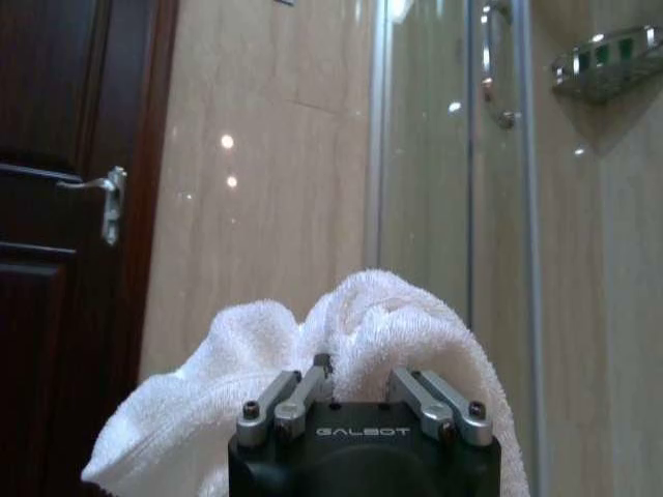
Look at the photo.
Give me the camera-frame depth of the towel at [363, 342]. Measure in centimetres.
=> Somewhere near 17.2 centimetres.
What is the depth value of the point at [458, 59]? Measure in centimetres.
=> Maybe 61.4 centimetres.
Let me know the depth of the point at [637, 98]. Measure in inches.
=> Around 45.7 inches.
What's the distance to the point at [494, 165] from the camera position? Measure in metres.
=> I'd estimate 0.517 metres.
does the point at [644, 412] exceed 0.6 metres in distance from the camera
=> yes
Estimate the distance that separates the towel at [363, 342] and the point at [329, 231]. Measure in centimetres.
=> Approximately 72.4 centimetres.
